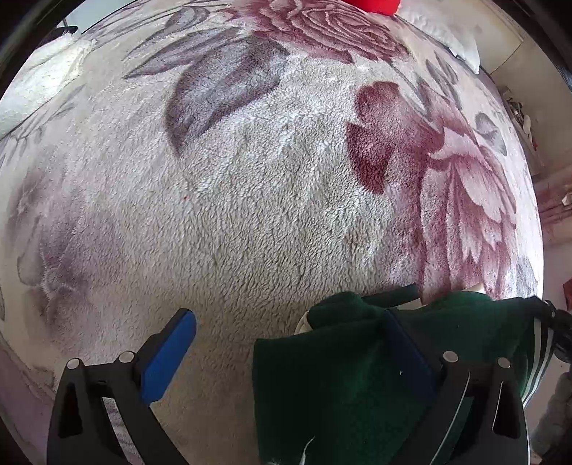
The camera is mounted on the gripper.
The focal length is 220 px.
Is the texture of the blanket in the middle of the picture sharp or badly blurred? Fairly sharp
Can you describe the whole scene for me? A wrist or hand-held camera looks down on a pale, plush blanket printed with large dusky red and grey flowers. A dark green piece of fabric, possibly a garment, lies bunched at the lower right, near the black gripper fingers with blue pads. A hand is partly visible at the right edge, and something white sits in the upper left corner.
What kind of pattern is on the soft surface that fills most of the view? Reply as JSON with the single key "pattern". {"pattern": "floral"}
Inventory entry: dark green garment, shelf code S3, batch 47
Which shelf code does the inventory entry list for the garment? S3
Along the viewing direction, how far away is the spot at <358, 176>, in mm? 192 mm.
